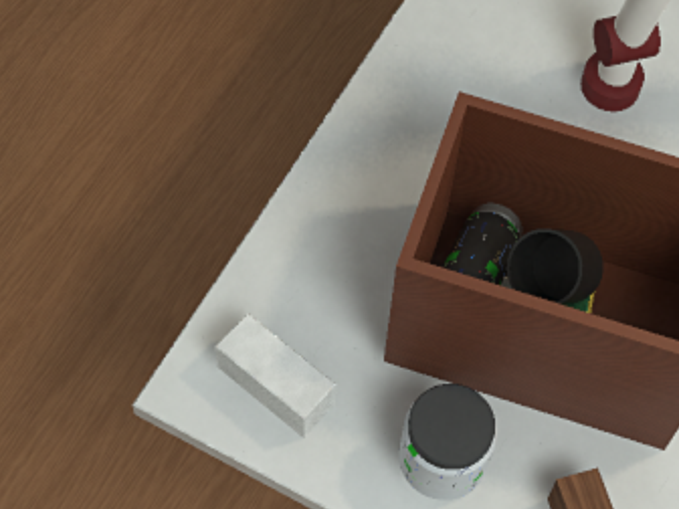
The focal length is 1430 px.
From where the picture was taken, the jar at 447,441 is about 1.34 meters away.
The block at 275,374 appears at a camera distance of 1.41 meters.
As the crow flies, the mug at 554,265 to the jar at 447,441 is 0.21 meters.
The camera is separated from the spot at 675,427 by 1.39 meters.
The scene depth at the mug at 554,265 is 1.42 meters.
The scene depth at the spot at 407,461 is 1.38 meters.
The camera is separated from the spot at 281,360 by 1.42 meters.
